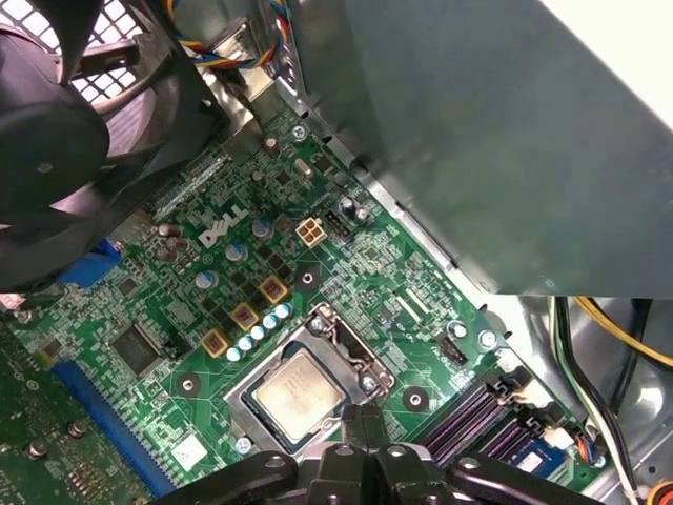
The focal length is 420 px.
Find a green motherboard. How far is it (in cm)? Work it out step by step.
Location: (263, 241)
Opposite edges: (144, 448), (396, 221)
Span in pixels = √((396 - 144)² + (448 - 221)²) = 339 px
Real span ≈ 16.1 cm
Distance = focal length · real span / span in pixels = 420 · 16.1 / 339 = 19.9 cm
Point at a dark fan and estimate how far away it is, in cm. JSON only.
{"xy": [80, 163], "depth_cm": 11.3}
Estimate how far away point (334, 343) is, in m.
0.193
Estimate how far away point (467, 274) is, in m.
0.201
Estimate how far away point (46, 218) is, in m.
0.129
